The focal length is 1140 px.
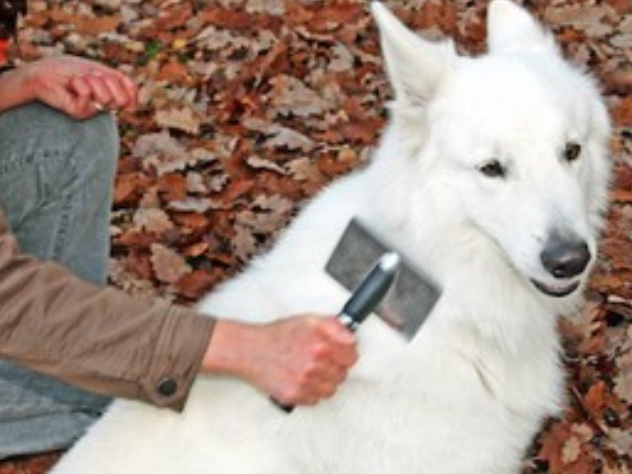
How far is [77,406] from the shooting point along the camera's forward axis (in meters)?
3.83

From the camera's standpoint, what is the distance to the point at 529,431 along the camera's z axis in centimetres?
323

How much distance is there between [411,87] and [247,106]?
2842 millimetres

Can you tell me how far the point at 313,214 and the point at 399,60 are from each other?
55 cm

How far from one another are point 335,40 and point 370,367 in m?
3.53

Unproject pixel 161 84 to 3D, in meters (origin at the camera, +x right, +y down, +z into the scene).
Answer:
(-0.81, -0.79, 5.91)

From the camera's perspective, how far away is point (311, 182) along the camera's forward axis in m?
5.27

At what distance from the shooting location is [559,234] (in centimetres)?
280

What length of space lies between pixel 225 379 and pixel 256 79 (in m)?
3.06

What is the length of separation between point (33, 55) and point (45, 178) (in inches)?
99.3

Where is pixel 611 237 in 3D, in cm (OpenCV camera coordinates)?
(126, 0, 494)

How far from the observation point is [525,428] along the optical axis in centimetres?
321

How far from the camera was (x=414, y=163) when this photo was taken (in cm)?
304

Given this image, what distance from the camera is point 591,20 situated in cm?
653

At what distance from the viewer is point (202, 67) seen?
606cm

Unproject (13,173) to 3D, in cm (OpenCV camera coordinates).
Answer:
(-104, -22, 387)

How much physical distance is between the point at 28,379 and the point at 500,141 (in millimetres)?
1715

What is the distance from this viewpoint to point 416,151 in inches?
120
